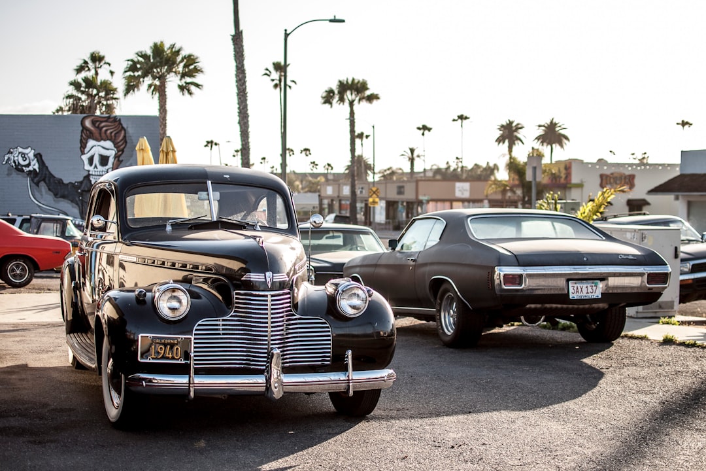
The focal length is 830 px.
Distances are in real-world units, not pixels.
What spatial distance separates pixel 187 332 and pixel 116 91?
173 ft

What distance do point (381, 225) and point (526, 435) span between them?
7102 centimetres

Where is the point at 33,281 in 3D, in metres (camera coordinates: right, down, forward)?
(-7.86, 1.13, 20.42)

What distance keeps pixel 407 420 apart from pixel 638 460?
5.64 ft

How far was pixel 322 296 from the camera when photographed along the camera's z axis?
6105mm

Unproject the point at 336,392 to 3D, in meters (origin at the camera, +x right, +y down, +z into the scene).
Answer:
(-0.13, 1.21, 6.39)

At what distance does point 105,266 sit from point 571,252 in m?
4.62

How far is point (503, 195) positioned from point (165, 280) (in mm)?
58721

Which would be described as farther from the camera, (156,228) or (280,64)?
(280,64)

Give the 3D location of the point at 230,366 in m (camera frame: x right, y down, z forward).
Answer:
(-0.81, 0.87, 5.52)

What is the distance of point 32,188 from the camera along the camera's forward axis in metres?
34.5

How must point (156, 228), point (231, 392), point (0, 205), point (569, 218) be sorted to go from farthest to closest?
point (0, 205) > point (569, 218) > point (156, 228) > point (231, 392)

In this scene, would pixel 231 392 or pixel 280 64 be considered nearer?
pixel 231 392

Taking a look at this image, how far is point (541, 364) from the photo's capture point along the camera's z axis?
855 centimetres

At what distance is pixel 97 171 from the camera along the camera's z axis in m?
34.3

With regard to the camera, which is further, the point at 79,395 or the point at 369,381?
the point at 79,395

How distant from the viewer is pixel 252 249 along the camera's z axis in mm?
5832

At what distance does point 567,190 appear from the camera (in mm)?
59906

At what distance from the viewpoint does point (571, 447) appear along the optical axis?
5422mm

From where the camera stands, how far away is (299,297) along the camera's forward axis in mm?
5973

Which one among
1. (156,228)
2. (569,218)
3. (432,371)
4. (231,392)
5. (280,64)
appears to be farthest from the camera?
(280,64)

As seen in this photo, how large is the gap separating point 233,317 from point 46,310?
904cm

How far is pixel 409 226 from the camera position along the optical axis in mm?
11125
